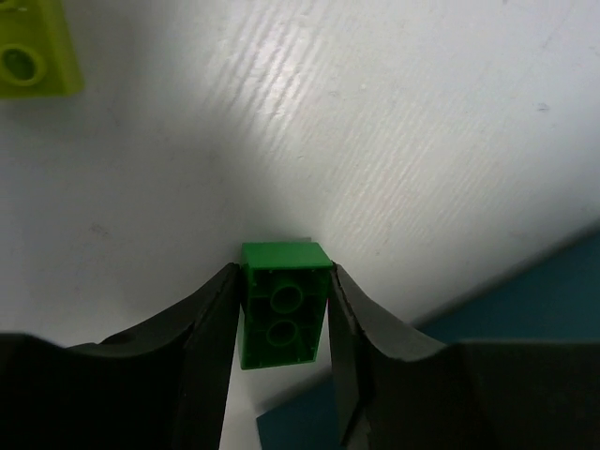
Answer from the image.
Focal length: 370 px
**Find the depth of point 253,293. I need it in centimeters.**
about 13.0 centimeters

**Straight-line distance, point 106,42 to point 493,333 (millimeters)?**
about 194 millimeters

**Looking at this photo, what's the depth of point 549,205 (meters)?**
about 0.187 meters

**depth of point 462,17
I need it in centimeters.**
about 13.3 centimeters

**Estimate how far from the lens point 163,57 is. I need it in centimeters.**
about 11.3 centimeters

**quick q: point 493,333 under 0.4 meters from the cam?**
yes

